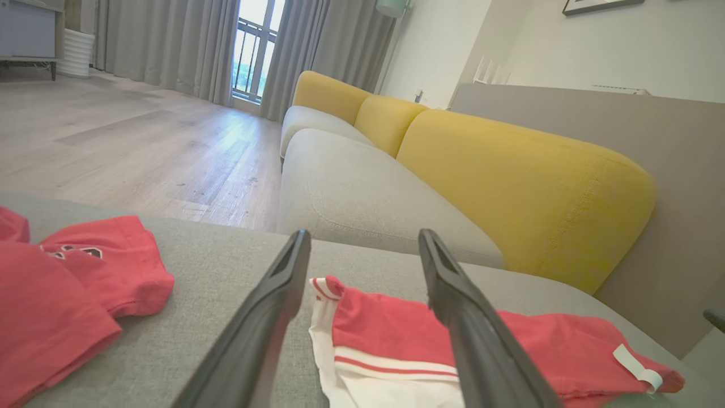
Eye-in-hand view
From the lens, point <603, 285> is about 0.80 m away.
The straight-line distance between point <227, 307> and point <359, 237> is 0.36 m.
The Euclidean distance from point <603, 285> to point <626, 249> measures 0.14 m.
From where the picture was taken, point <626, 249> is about 0.73 m away.
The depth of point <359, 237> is 0.56 m.
